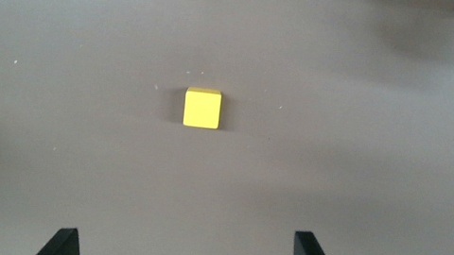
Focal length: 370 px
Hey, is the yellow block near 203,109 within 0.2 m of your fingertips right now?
No
